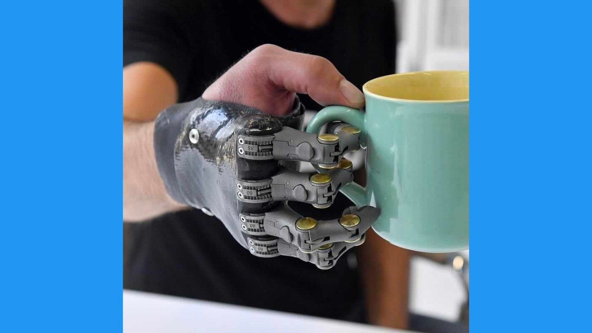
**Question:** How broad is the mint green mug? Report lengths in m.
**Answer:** 0.098

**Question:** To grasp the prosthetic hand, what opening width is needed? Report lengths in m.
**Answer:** 0.092

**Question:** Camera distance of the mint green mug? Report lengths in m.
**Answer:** 0.556

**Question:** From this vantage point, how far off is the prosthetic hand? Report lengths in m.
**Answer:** 0.582

